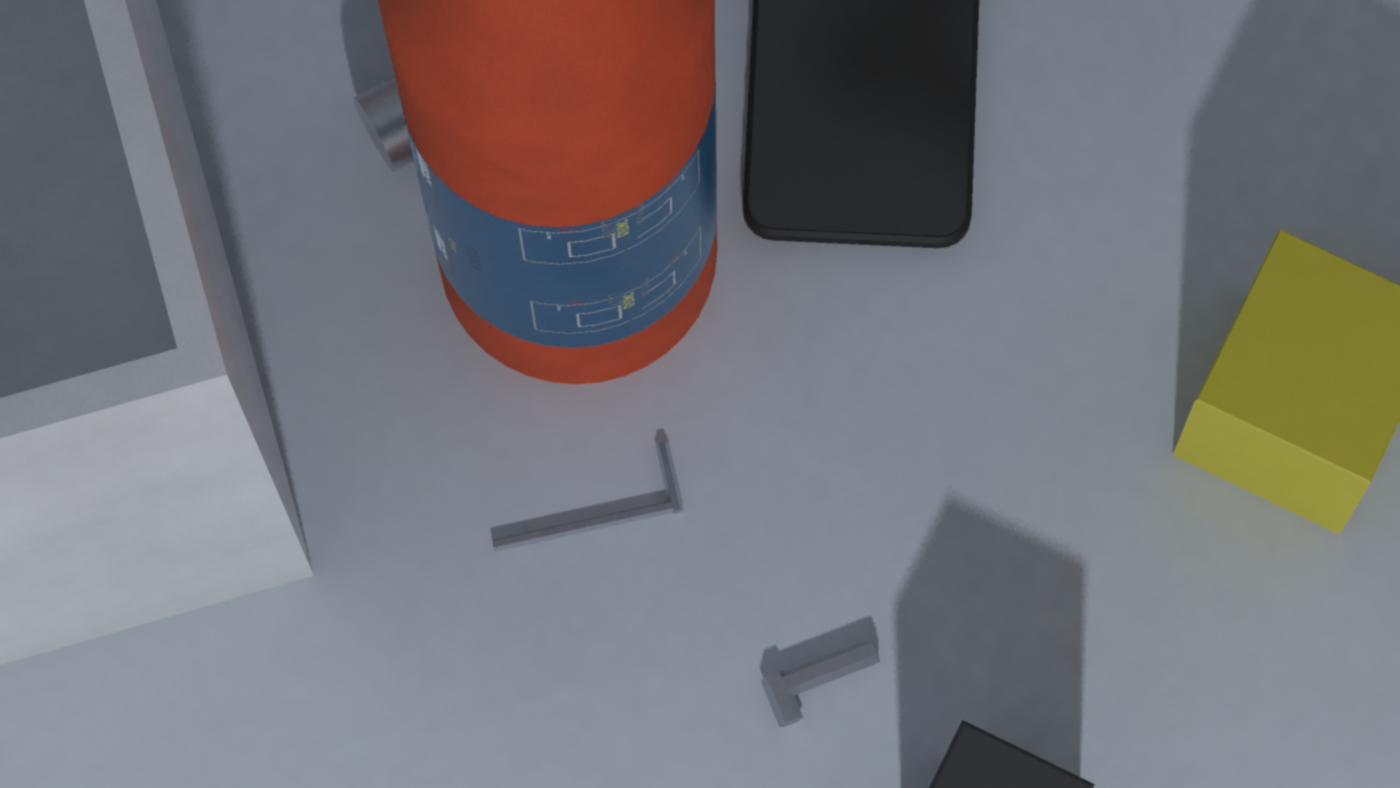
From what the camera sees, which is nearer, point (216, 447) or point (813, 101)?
point (216, 447)

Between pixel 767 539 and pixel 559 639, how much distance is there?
0.071 metres

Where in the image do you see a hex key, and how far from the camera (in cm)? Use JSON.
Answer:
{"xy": [609, 518], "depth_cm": 122.7}

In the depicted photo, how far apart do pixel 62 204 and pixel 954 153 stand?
282mm

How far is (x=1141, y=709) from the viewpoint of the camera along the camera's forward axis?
1213 millimetres

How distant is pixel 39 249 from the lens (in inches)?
49.35

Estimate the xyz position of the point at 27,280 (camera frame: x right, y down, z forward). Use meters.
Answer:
(-0.212, -0.036, 1.251)

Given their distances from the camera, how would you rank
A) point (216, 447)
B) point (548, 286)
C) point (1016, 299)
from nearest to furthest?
point (216, 447)
point (548, 286)
point (1016, 299)

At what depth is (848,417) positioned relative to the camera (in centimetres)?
123.9

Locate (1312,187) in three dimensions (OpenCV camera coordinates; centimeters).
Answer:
(19.4, -6.5, 125.9)

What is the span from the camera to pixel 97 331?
1.246 m

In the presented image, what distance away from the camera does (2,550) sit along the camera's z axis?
1105 millimetres

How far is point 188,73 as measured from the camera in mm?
1273

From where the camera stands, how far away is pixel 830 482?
123.4 centimetres

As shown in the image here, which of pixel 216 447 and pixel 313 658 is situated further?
pixel 313 658

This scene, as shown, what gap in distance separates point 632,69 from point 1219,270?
30.2 cm

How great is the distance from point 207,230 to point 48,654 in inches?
5.97

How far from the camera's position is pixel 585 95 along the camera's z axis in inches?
39.87
